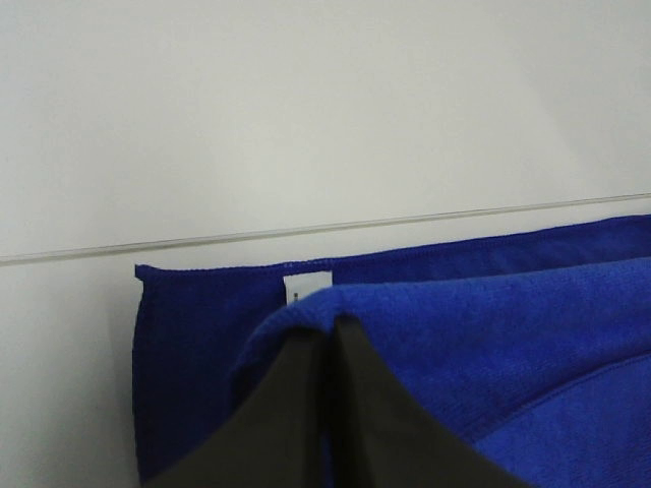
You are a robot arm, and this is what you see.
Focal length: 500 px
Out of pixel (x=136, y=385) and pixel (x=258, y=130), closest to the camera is pixel (x=136, y=385).
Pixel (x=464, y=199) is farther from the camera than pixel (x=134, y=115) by 3.7 centimeters.
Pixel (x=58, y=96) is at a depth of 23.8 centimeters.
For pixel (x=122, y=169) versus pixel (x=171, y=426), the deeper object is pixel (x=122, y=169).
